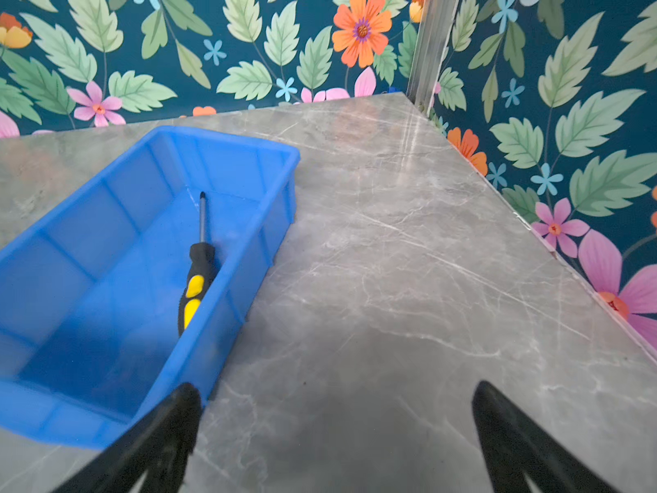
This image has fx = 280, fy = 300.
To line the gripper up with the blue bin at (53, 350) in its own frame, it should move 17.4 cm to the left and 5.2 cm down.
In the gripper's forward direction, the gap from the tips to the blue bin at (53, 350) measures 6.8 cm.
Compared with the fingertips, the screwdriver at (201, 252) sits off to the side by 9.2 cm to the left.
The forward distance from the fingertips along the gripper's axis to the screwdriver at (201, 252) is 11.8 cm.
